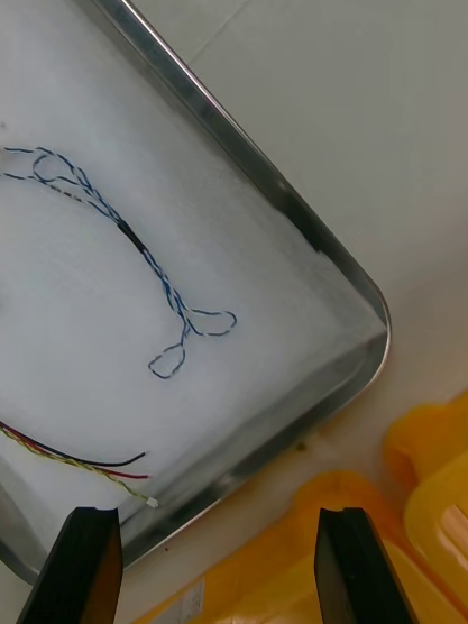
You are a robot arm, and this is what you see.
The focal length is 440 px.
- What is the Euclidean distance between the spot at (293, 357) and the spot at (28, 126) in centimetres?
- 18.6 cm.
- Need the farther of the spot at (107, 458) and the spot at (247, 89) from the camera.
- The spot at (107, 458).
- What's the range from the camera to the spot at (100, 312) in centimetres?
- 24.4 cm.
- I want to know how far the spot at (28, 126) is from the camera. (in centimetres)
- 22.7 cm.
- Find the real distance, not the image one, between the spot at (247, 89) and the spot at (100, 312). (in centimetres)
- 14.0 cm.
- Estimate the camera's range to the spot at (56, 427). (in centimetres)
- 25.9 cm.
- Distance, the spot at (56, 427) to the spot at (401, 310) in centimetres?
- 20.7 cm.
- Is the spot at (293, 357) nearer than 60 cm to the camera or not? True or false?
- True.
